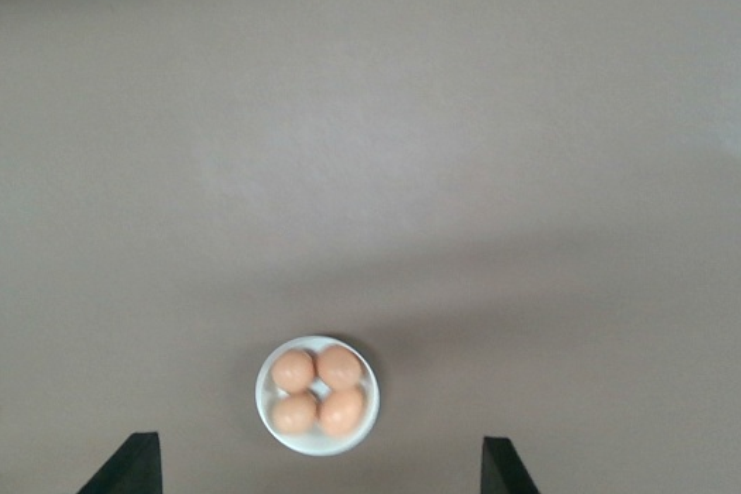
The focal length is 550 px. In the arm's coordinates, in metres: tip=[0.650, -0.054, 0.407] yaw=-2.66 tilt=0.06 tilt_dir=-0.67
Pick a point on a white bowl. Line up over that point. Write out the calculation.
White bowl: at (316, 394)
Going straight down, the gripper lands at: (357, 282)
Gap right in the image ≈ -0.043 m
Gap up in the image ≈ -0.114 m
Image right, in the arm's axes = (cos(yaw), sin(yaw)) = (cos(-2.66), sin(-2.66)) = (-0.886, -0.463)
Image up, in the arm's axes = (-sin(yaw), cos(yaw)) = (0.463, -0.886)
Move = gap right · image right + gap up · image up = -0.043 · (-0.886, -0.463) + (-0.114) · (0.463, -0.886) = (-0.015, 0.121) m
New position = tip + move = (0.650, -0.054) + (-0.015, 0.121) = (0.635, 0.067) m
Length of the move = √((-0.015)² + 0.121²) = 0.122 m
Lined up to begin with (within 0.02 m)? 0.122 ≥ 0.02, so no
